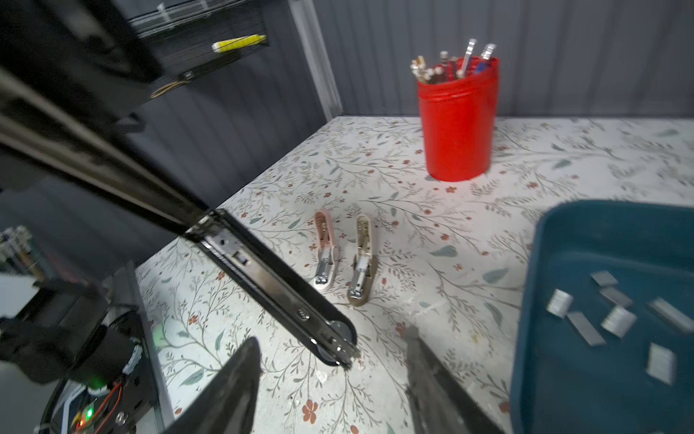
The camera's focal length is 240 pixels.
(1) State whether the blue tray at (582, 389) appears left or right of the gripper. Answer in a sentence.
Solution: To grasp the blue tray at (582, 389), the jaws have to slide right.
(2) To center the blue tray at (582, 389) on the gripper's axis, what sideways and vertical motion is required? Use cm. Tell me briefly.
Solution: It's 19.8 cm right and 11.6 cm down.
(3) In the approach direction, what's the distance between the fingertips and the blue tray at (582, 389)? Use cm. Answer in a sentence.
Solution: The axial distance from the jaws to the blue tray at (582, 389) is 4.8 cm.
